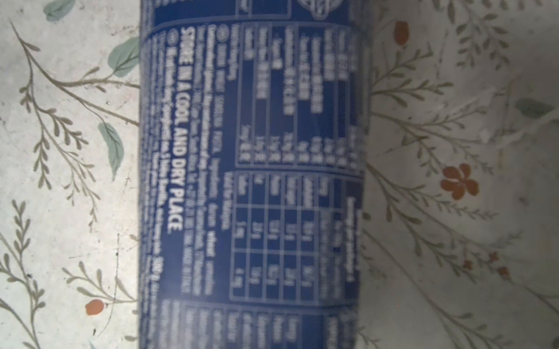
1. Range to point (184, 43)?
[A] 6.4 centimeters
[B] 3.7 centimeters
A
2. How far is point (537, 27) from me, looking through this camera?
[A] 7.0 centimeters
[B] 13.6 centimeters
B
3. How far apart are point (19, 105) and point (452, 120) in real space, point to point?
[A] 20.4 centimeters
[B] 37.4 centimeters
A
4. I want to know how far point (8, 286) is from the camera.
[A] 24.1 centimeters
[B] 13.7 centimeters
B
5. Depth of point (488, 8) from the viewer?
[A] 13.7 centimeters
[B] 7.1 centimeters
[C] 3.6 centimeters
A
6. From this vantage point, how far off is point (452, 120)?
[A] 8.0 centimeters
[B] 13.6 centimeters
B
